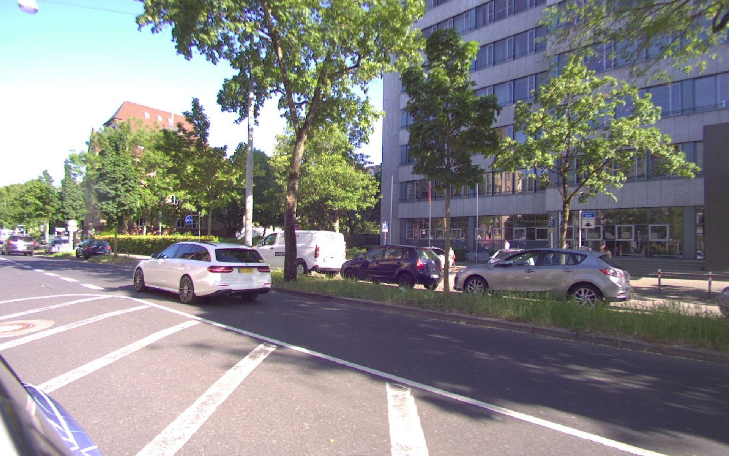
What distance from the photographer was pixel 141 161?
4483 cm

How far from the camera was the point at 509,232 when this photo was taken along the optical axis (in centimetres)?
3800

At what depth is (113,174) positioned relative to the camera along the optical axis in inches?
976

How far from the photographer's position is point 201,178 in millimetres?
17389

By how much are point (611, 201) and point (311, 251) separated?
21240mm

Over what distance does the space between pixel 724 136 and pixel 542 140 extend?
846 cm

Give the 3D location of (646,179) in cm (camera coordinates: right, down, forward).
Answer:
(1828, -291, 2404)

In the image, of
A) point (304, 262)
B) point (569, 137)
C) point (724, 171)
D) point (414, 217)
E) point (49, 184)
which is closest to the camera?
point (304, 262)

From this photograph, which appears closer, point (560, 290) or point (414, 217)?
point (560, 290)

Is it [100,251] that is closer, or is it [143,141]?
[100,251]

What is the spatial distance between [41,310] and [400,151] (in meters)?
35.6

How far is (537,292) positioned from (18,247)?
3912 centimetres

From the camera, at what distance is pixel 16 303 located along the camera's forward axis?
27.4ft

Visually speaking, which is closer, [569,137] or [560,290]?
[560,290]

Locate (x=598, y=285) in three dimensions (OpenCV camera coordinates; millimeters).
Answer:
(5554, 1313, 8761)

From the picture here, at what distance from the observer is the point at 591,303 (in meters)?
8.64

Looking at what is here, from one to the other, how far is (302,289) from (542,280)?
21.7 ft

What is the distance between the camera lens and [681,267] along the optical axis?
20289 mm

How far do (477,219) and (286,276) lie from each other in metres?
25.1

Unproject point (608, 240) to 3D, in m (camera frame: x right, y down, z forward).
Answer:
(16.70, 0.90, 25.34)

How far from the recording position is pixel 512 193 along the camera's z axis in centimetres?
3193

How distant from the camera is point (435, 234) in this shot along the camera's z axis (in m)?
36.6

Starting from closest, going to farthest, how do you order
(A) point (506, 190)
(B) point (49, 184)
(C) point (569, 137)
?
(C) point (569, 137) → (A) point (506, 190) → (B) point (49, 184)
